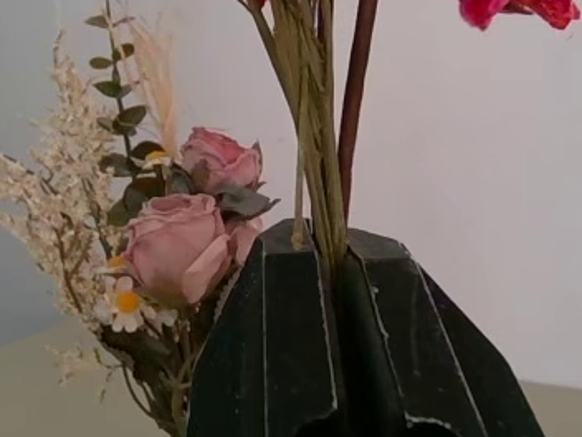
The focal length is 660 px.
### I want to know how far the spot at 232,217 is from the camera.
Along the camera's viewing axis, the spot at 232,217 is 25.1cm out.

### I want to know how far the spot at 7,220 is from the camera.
Along the camera's viewing axis, the spot at 7,220 is 25.0cm out.

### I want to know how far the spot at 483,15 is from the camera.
Along the camera's viewing axis, the spot at 483,15 is 10.1cm out.

